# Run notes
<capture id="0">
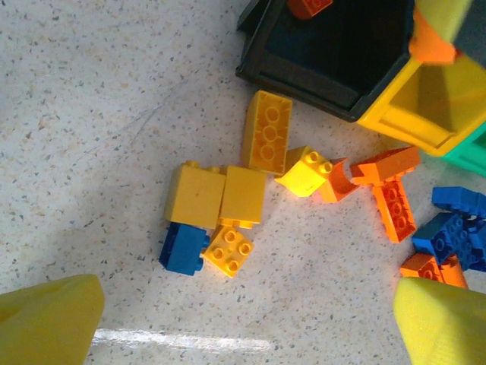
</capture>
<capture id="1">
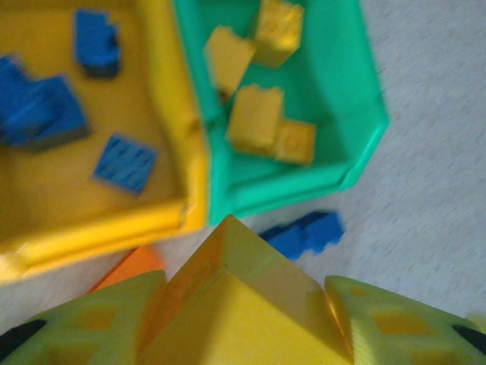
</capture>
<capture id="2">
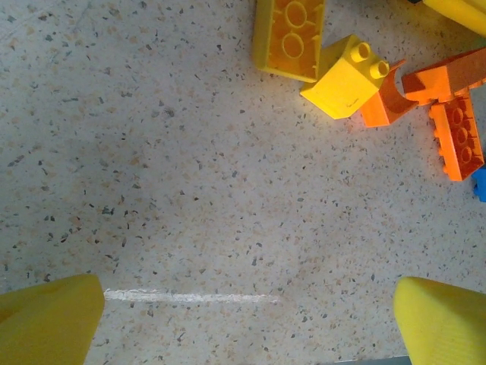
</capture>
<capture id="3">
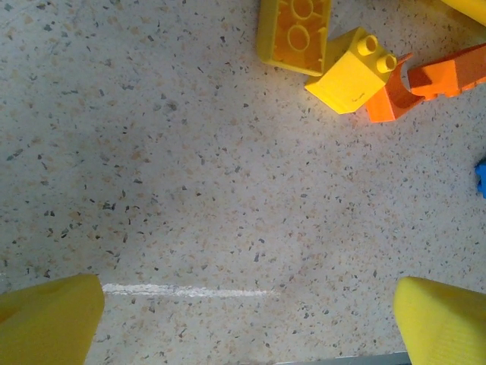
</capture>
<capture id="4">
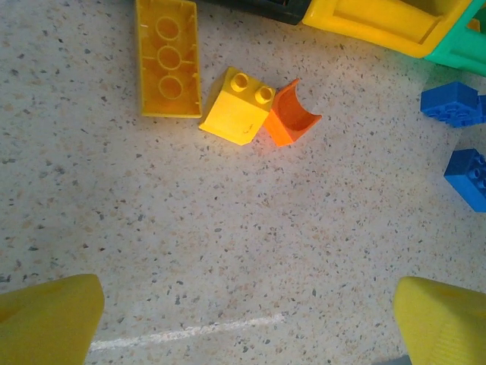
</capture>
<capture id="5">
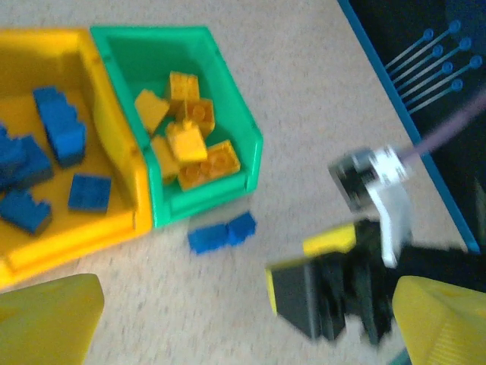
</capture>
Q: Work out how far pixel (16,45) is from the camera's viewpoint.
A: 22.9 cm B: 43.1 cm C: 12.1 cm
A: A: 22.9 cm
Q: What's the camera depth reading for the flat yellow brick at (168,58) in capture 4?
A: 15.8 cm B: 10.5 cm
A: A: 15.8 cm
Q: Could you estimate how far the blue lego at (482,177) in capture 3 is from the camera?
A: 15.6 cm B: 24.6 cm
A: B: 24.6 cm
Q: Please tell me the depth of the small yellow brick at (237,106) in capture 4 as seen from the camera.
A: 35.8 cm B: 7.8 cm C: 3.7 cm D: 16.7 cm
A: D: 16.7 cm
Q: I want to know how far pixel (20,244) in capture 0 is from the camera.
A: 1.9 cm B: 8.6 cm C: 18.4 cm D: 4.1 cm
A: C: 18.4 cm
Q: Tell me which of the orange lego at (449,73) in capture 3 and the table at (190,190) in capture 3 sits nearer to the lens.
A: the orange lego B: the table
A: B: the table
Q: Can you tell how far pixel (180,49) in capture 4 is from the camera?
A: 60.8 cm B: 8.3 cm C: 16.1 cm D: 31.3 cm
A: C: 16.1 cm
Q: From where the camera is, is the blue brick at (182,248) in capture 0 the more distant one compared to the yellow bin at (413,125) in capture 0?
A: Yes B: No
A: B: No
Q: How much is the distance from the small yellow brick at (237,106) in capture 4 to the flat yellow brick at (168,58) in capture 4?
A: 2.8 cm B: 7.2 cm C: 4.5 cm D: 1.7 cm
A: C: 4.5 cm
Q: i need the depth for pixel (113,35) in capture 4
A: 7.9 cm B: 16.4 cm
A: B: 16.4 cm
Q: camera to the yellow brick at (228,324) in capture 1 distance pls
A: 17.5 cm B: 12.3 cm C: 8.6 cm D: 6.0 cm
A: D: 6.0 cm
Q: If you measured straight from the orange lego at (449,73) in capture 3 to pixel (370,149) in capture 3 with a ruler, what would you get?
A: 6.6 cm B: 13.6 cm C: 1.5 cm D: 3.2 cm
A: A: 6.6 cm
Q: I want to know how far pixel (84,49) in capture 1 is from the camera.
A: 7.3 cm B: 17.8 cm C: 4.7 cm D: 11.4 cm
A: B: 17.8 cm
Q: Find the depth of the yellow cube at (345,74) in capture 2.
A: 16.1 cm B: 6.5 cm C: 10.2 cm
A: A: 16.1 cm
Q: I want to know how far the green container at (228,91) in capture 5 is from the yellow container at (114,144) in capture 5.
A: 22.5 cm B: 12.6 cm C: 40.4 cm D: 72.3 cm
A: B: 12.6 cm
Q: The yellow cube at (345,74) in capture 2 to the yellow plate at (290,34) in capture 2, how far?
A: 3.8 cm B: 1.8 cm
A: A: 3.8 cm
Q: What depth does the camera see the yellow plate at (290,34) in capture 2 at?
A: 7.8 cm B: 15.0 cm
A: B: 15.0 cm
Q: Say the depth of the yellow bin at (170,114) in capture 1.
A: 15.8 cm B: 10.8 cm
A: A: 15.8 cm
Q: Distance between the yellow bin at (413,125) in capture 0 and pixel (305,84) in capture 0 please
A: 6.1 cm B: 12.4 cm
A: B: 12.4 cm
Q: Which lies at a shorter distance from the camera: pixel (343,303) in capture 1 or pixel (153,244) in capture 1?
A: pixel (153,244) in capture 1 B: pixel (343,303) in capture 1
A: B: pixel (343,303) in capture 1
